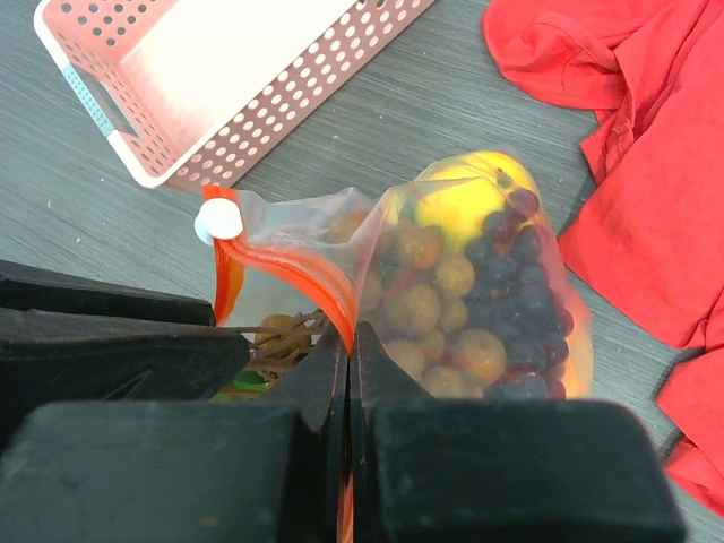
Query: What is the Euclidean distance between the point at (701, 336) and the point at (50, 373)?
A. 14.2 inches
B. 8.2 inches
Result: A. 14.2 inches
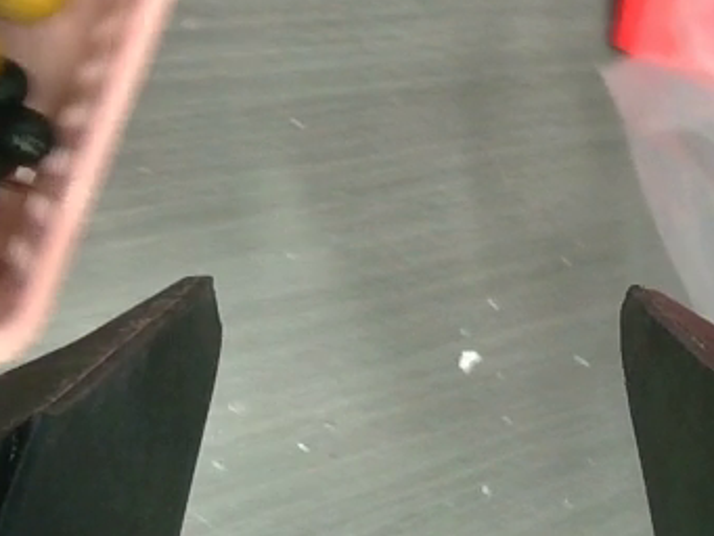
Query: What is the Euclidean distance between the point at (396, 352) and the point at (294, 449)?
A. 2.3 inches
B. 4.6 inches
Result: A. 2.3 inches
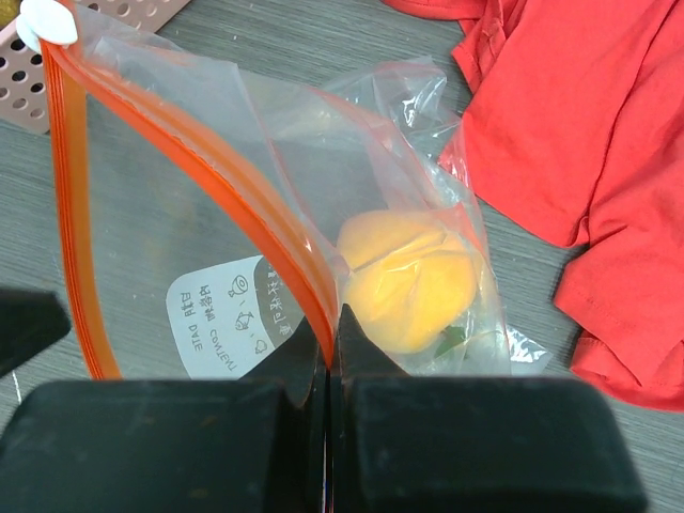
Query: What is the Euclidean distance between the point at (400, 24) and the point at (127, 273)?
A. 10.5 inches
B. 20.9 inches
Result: A. 10.5 inches
